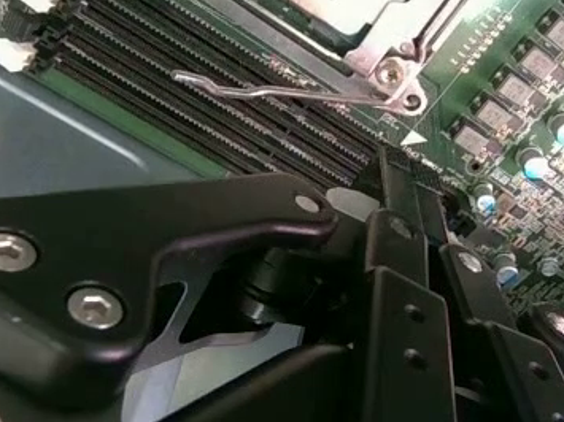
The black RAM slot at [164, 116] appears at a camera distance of 20.2 cm.
